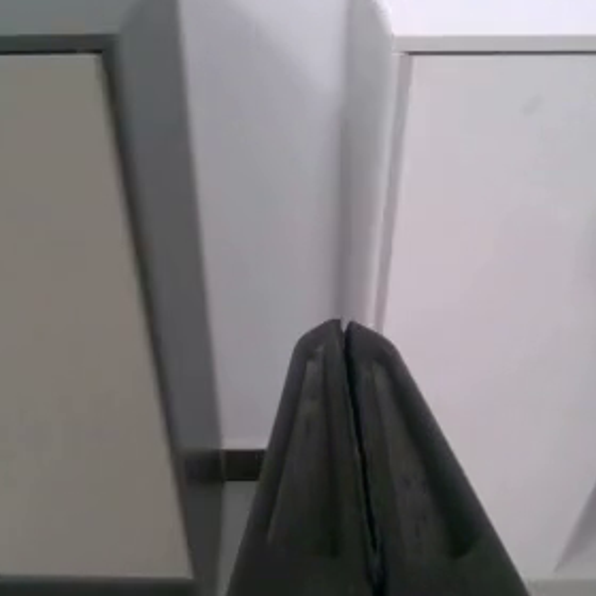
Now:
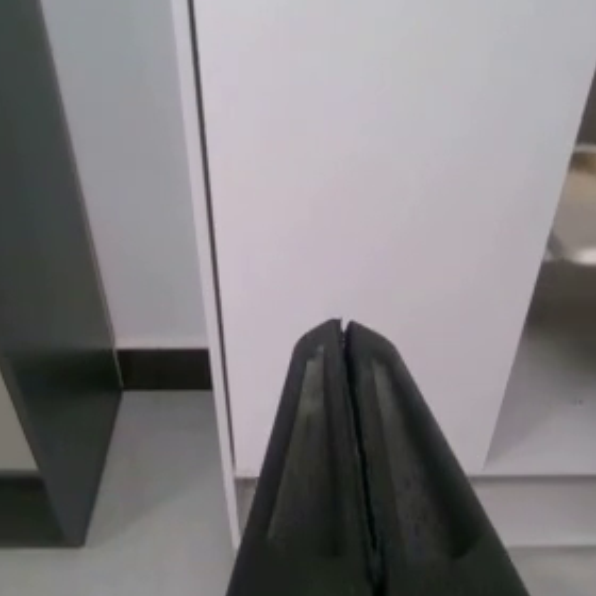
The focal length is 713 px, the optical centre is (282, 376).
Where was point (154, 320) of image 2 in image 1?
[260, 426]
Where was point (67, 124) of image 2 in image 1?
[209, 287]
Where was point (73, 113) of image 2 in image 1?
[215, 279]
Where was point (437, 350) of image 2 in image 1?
[531, 501]
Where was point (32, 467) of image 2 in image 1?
[191, 576]
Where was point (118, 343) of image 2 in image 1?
[224, 444]
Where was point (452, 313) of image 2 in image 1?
[546, 478]
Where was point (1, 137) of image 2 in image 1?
[190, 336]
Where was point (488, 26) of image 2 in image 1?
out of view
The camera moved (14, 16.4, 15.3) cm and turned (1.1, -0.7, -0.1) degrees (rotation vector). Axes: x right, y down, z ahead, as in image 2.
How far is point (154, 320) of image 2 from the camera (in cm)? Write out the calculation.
Match in image 1: (260, 426)
Lens distortion: small
Corrected for the turn = (260, 426) rotated by (-1.1, 0.7, 0.1) degrees = (269, 440)
Shift in y = 440 - 320 = 120 px
Pixels from centre = 440 - 376 = 64 px
Depth = (focal length * move down - pixels from centre * move ahead) / shift = (713 * 16.4 - 64 * 15.3) / 120 = (11693.2 - 979.2) / 120 = 10714 / 120 = 89.3 cm
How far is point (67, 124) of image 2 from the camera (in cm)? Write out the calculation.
Match in image 1: (209, 287)
Lens distortion: small
Corrected for the turn = (209, 287) rotated by (-1.1, 0.7, 0.1) degrees = (218, 301)
Shift in y = 301 - 124 = 177 px
Pixels from centre = 301 - 376 = -75 px
Depth = (focal length * move down - pixels from centre * move ahead) / shift = (713 * 16.4 - (-75) * 15.3) / 177 = (11693.2 - (-1147.5)) / 177 = 12840.7 / 177 = 72.5 cm
